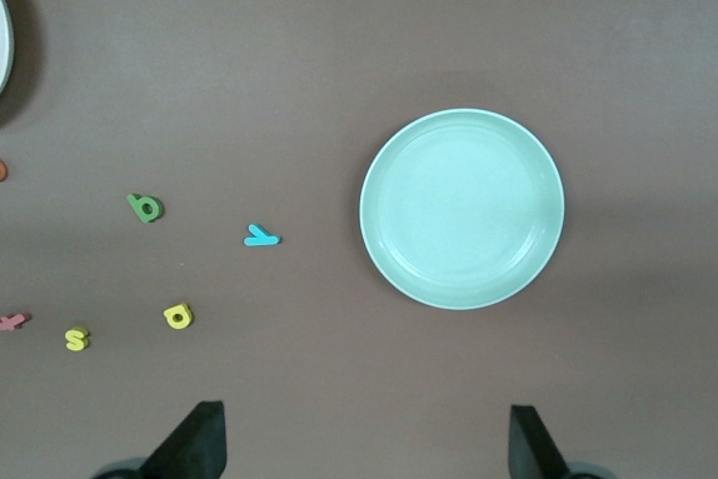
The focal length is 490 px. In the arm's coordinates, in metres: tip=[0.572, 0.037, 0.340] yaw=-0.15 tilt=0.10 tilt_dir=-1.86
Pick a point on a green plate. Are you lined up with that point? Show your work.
Green plate: at (462, 208)
Going straight down, the gripper lands at: (393, 229)
Gap right in the picture: about 0.069 m
Gap up in the picture: about 0.021 m
Picture right, in the arm's axes = (cos(yaw), sin(yaw)) = (cos(-0.15), sin(-0.15)) = (0.989, -0.149)
Picture up, in the arm's axes = (-sin(yaw), cos(yaw)) = (0.149, 0.989)
Move = gap right * picture right + gap up * picture up = 0.069 * (0.989, -0.149) + 0.021 * (0.149, 0.989) = (0.071, 0.010) m
Target = tip + move = (0.572, 0.037) + (0.071, 0.010) = (0.643, 0.047) m
Length of the move = sqrt(0.071^2 + 0.010^2) = 0.072 m
Lined up (within 0.02 m)? 0.072 >= 0.02, so no
